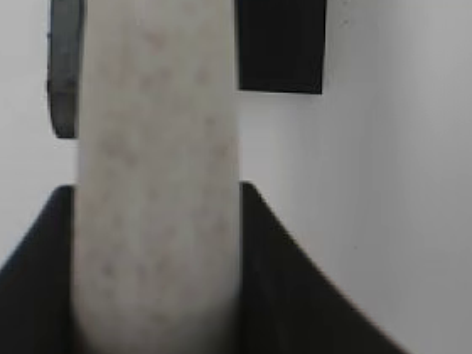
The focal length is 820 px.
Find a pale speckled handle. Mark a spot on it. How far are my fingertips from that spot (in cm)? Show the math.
Where the fingertips would meet: at (157, 251), depth ≈ 12.1 cm
Pale speckled handle: at (155, 277), depth ≈ 8.6 cm
Ahead = object depth − fingertip depth = 8.6 − 12.1 = -3.5 cm
Right of the fingertips ≈ 0.0 cm
Down from the fingertips ≈ -0.5 cm
Total distance = √(ahead² + right² + down²) = √((-3.5)² + 0.0² + (-0.5)²) = 3.5 cm
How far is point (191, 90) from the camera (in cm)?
8.9
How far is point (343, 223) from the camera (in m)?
0.242
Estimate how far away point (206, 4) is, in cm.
9.1
